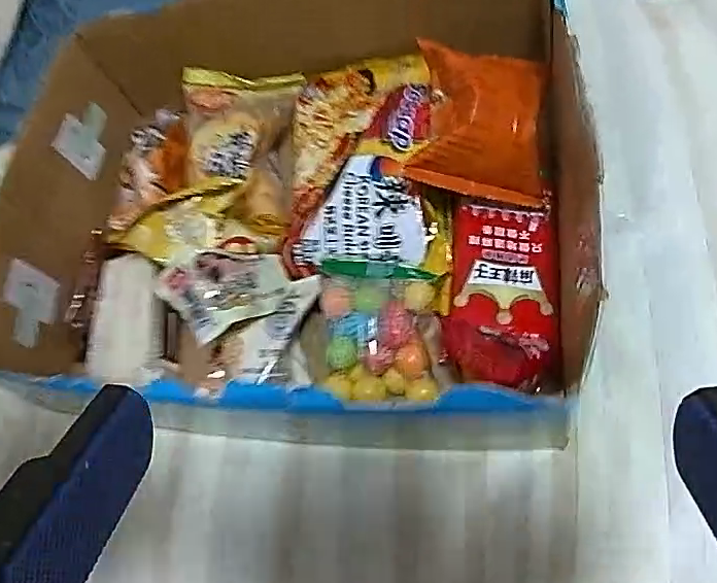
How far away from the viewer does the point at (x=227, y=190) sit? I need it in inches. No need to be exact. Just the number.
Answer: 14
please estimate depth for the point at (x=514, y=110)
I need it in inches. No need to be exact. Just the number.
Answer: 12
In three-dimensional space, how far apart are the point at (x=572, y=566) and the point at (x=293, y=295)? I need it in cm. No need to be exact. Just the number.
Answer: 21
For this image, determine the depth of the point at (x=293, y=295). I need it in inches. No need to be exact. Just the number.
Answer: 14
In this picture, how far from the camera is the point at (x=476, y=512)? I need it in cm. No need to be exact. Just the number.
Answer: 30
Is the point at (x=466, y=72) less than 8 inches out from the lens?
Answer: no
